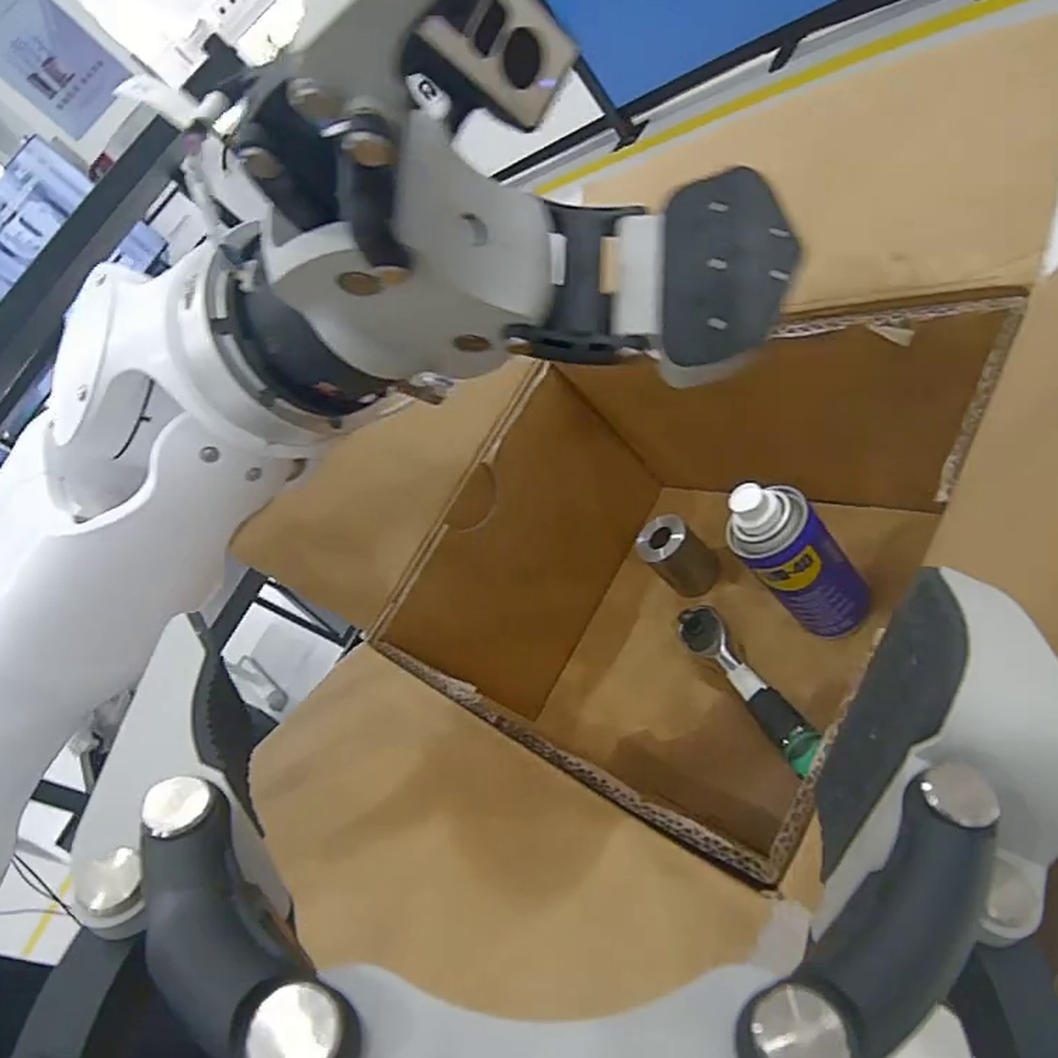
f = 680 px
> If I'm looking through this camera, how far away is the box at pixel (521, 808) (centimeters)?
26.1 cm.
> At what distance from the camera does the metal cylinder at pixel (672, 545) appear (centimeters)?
44.4 cm.
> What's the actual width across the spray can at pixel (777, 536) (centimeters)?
4.1 cm.
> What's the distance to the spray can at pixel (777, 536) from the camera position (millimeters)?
332 mm.
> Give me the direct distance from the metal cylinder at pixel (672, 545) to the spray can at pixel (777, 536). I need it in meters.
0.118 m.
